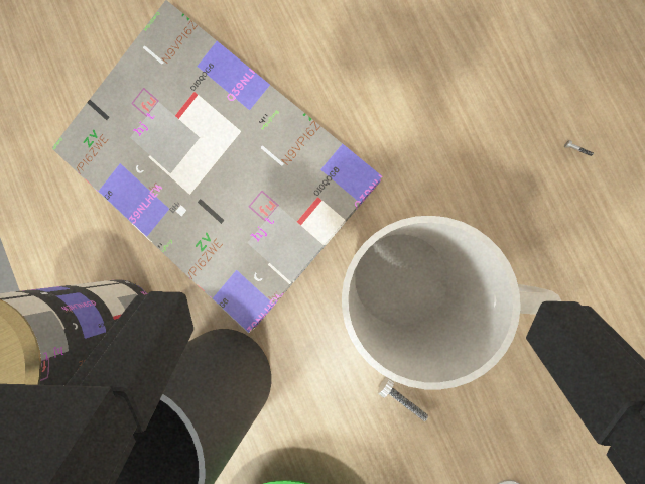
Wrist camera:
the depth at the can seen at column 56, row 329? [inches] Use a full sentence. The range from the camera to the can seen at column 56, row 329 is 7.4 in.
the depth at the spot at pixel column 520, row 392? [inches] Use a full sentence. The range from the camera to the spot at pixel column 520, row 392 is 9.6 in.
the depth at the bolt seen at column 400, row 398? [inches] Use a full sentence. The range from the camera to the bolt seen at column 400, row 398 is 9.6 in.
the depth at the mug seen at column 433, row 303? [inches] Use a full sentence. The range from the camera to the mug seen at column 433, row 303 is 9.8 in.
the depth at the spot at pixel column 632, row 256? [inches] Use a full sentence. The range from the camera to the spot at pixel column 632, row 256 is 9.3 in.
